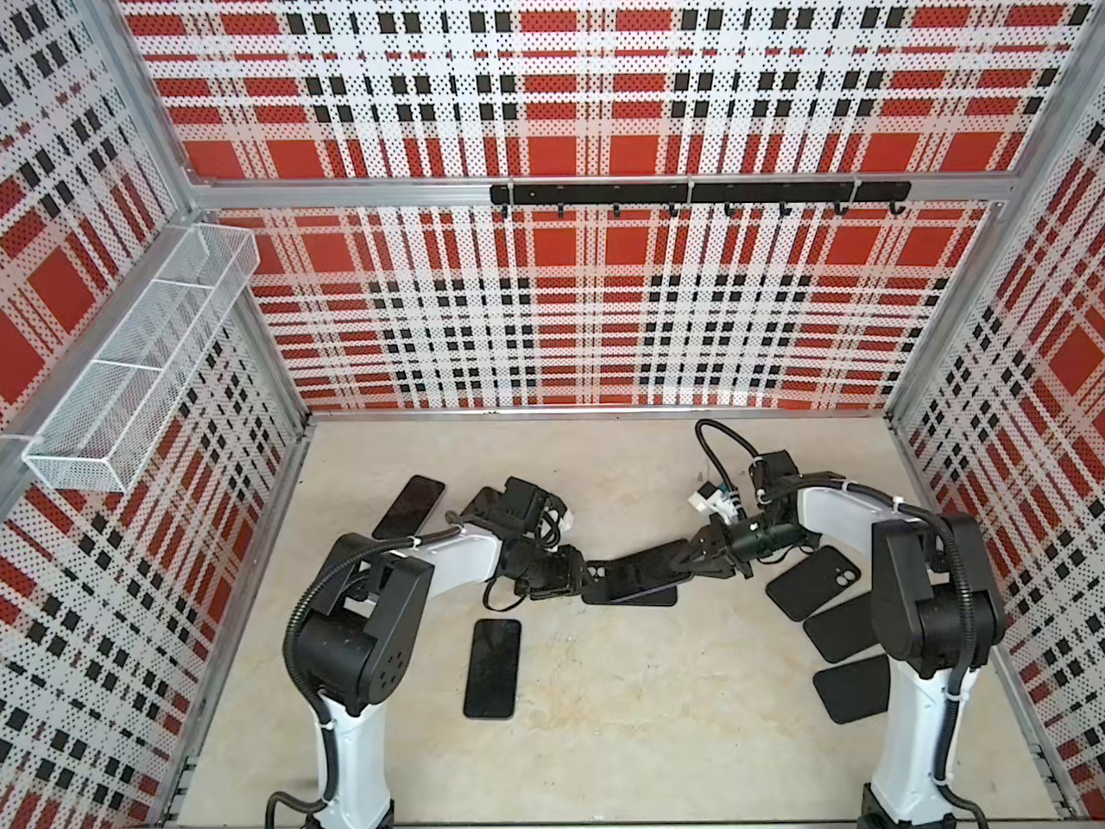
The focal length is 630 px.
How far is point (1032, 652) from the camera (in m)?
0.921
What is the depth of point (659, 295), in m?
1.092
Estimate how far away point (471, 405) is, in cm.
128.4
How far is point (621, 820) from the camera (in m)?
0.783
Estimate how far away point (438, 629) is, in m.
0.955
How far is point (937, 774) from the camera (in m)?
0.609
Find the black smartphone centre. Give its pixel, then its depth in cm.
(490, 692), 88.3 cm
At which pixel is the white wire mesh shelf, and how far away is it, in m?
(98, 437), 0.692 m
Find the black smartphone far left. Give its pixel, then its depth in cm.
(419, 496), 111.7 cm
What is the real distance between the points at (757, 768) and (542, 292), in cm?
79.4
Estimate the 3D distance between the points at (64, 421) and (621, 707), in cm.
74.3
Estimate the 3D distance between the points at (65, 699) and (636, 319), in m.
0.960
